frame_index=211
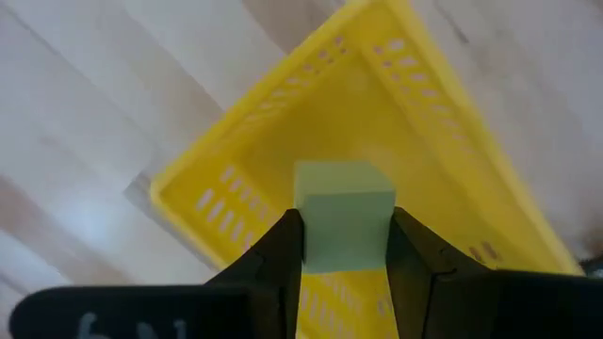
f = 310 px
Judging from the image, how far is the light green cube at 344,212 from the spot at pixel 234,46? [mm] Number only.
102
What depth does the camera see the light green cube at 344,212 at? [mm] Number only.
98
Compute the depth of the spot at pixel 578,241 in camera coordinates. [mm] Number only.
177
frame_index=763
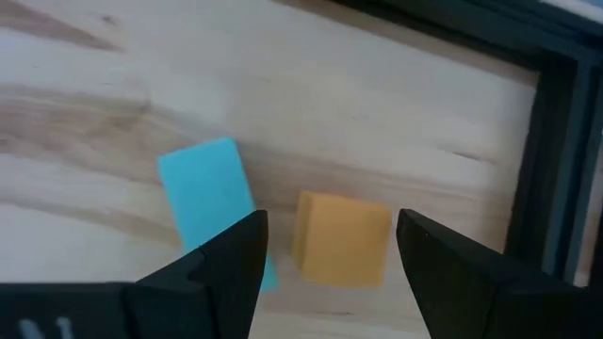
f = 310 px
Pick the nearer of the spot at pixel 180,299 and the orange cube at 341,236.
spot at pixel 180,299
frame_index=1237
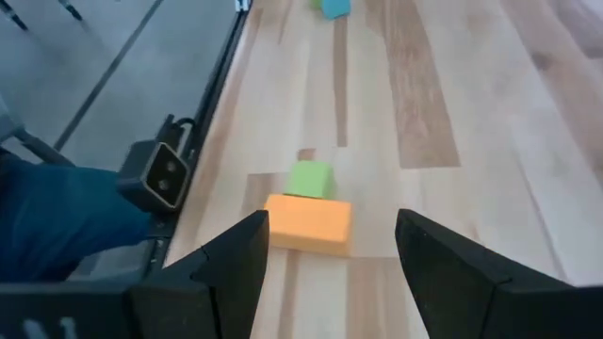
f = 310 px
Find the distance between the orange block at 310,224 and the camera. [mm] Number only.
205
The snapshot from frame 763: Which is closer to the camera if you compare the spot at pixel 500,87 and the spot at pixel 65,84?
spot at pixel 65,84
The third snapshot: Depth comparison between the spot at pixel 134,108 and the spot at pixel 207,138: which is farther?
spot at pixel 134,108
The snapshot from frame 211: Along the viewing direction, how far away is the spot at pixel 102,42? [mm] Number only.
154
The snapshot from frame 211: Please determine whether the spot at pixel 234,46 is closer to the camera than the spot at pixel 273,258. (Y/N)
N.
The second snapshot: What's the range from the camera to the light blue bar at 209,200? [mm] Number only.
116
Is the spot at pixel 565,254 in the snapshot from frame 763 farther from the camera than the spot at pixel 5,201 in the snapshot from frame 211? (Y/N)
N.
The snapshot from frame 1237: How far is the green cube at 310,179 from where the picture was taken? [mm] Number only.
225
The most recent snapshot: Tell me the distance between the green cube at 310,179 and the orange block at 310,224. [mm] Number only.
36
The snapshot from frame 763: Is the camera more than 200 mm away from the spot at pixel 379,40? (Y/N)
N.
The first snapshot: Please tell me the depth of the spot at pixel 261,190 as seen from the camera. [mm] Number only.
174
